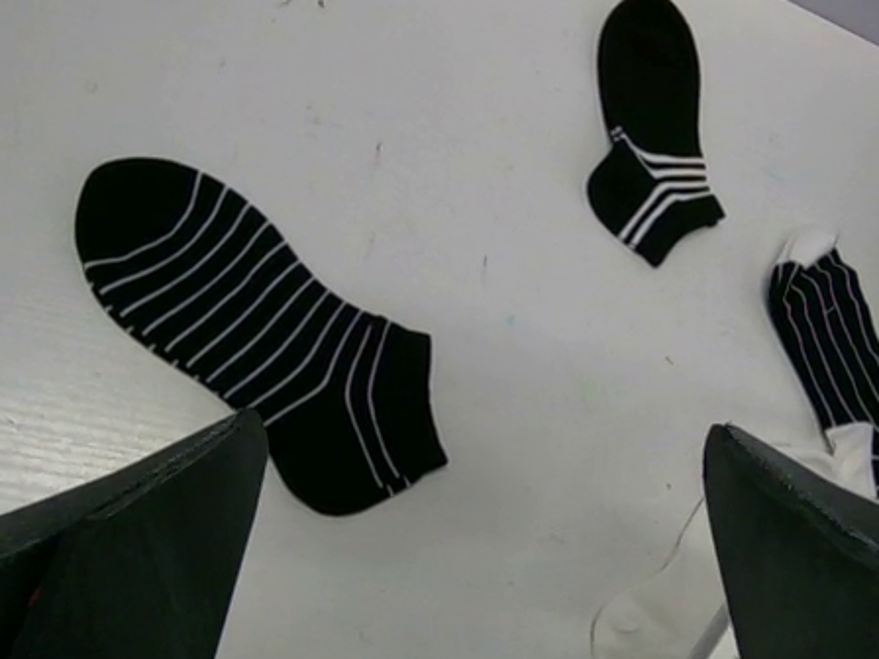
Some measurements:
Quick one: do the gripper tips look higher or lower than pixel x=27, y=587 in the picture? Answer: In the picture, the gripper tips appear higher than pixel x=27, y=587.
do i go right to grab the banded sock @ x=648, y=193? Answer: yes
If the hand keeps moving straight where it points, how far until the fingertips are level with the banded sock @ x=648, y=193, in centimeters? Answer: Estimated 30.5 cm.
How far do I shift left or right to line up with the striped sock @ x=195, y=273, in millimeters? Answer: I'd say 146 mm to the left.
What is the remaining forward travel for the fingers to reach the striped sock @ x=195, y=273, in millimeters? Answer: Approximately 172 mm.
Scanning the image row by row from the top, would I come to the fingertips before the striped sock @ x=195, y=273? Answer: No.
